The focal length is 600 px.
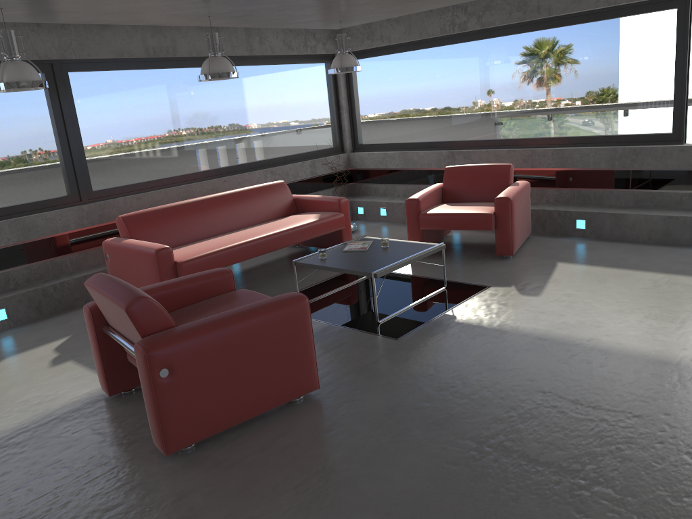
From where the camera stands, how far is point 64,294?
19.8ft

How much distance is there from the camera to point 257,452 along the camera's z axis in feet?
10.6

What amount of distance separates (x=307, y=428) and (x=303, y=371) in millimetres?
377

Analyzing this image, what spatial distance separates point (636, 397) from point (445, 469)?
1266mm

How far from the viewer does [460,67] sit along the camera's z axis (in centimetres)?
795

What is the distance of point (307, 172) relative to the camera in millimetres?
8812

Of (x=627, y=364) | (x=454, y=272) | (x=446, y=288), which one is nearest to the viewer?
(x=627, y=364)

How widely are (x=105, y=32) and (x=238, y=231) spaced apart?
8.33 feet

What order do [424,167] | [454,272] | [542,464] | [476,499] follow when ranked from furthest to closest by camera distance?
[424,167] > [454,272] > [542,464] > [476,499]

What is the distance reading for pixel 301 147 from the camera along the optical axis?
8.87 meters

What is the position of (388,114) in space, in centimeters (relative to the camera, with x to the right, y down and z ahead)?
(64, -216, 892)

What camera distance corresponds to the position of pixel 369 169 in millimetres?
9203

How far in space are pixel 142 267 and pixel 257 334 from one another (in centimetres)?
253

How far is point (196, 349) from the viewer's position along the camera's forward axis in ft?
10.5

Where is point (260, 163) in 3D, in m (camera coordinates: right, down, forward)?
(-1.18, -1.32, 8.26)

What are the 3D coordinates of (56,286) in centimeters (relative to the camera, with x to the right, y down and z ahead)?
(-289, 27, 598)

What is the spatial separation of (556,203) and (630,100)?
4.59ft

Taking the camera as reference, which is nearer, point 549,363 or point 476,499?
point 476,499

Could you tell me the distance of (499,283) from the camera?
5.55 m

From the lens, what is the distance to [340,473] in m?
2.96

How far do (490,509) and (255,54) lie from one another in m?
6.76

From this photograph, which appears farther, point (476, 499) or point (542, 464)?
point (542, 464)

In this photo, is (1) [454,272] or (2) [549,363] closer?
(2) [549,363]
